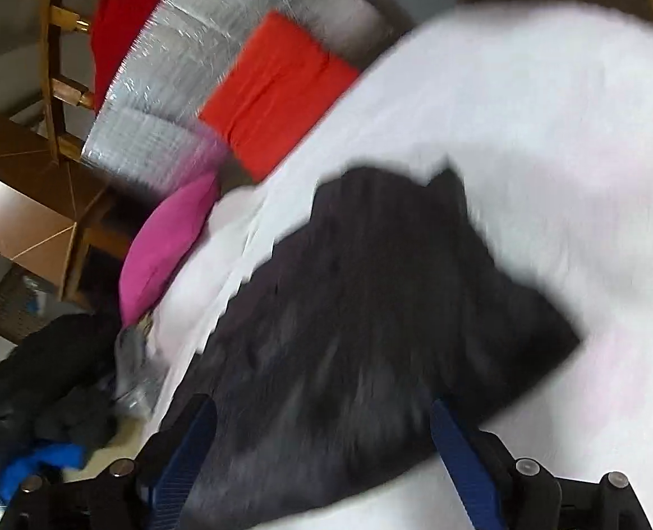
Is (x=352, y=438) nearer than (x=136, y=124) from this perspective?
Yes

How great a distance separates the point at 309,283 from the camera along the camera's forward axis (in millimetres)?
274

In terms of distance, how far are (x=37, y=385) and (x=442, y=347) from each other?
1.015 metres

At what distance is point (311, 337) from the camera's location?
0.227 m

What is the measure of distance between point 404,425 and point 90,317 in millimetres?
1087

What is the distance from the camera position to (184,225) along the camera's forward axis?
768 mm

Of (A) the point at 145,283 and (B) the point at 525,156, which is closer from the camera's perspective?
(B) the point at 525,156

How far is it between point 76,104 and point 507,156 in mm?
1343

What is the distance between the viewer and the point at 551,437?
12.7cm

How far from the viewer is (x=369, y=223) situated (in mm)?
236

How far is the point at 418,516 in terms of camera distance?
0.160 metres

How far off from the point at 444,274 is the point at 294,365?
0.395 ft

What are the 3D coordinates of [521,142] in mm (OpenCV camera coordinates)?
(156, -104, 236)

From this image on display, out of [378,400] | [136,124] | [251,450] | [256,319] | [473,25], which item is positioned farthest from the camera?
[136,124]

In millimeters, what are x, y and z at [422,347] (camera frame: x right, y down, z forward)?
(44, 37, 150)

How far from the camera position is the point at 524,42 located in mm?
287

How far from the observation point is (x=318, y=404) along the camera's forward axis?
0.602 ft
